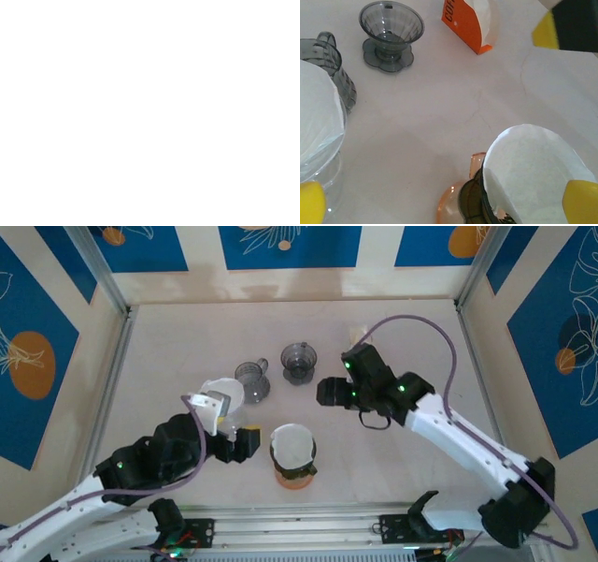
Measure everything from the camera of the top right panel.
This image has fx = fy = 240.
[request] From the camera, how far is the white coffee filter at (537, 184)? (Unit: m) Roughly is fine. Reply in plain English.
[reply] The white coffee filter at (537, 184) sits 0.24 metres from the camera.
[request] From the camera, how far is the spot at pixel (488, 92)? (Unit: m) Roughly is fine. Reply in plain English.
[reply] The spot at pixel (488, 92) sits 0.48 metres from the camera.
[request] From the camera, how far is the spot at pixel (586, 204)? (Unit: m) Roughly is fine. Reply in plain English.
[reply] The spot at pixel (586, 204) sits 0.08 metres from the camera.
[request] From the camera, how far is the spot at pixel (495, 72)? (Unit: m) Roughly is fine. Reply in plain English.
[reply] The spot at pixel (495, 72) sits 0.51 metres from the camera.
[request] From the camera, how far is the spot at pixel (322, 116)? (Unit: m) Roughly is fine. Reply in plain English.
[reply] The spot at pixel (322, 116) sits 0.19 metres from the camera.
[request] From the camera, how far is the spot at pixel (366, 85)? (Unit: m) Roughly is fine. Reply in plain English.
[reply] The spot at pixel (366, 85) sits 0.40 metres from the camera.
[request] So how much further back is the spot at pixel (355, 8) than the spot at pixel (534, 140), then? (Unit: m) Roughly is fine. Reply in plain English.
[reply] The distance from the camera to the spot at pixel (355, 8) exceeds that to the spot at pixel (534, 140) by 0.26 metres.
